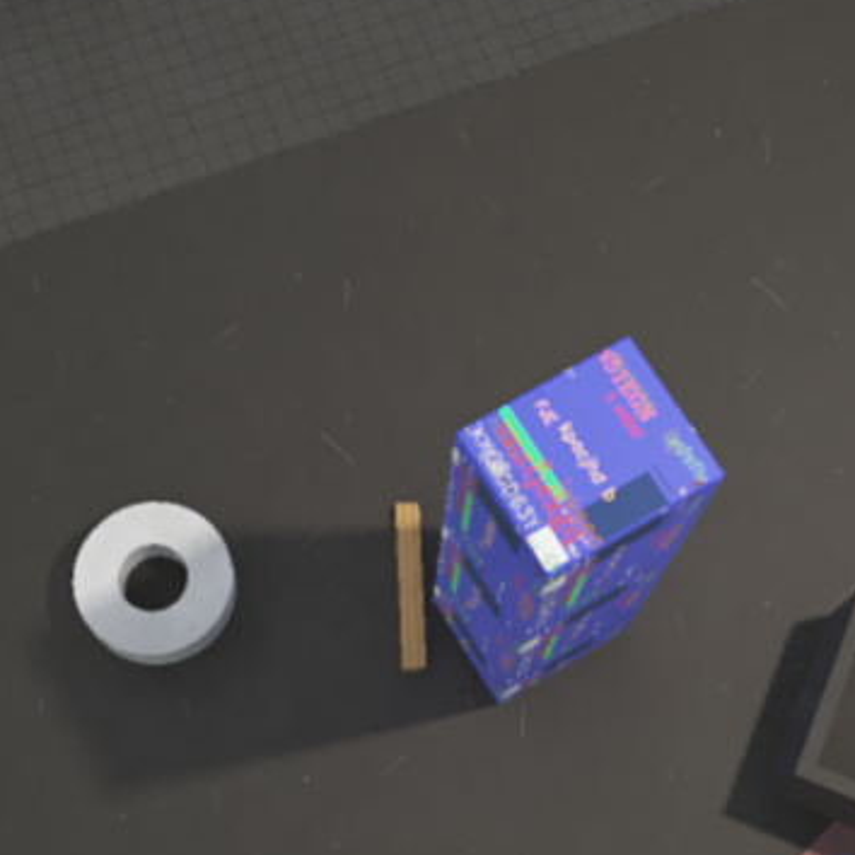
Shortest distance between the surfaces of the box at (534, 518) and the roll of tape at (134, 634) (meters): 0.091m
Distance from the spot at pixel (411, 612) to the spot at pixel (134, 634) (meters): 0.125m
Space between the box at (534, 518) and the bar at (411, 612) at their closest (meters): 0.005m
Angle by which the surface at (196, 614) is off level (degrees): 0 deg
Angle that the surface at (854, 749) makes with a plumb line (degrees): 90 deg
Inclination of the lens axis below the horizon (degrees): 69 deg
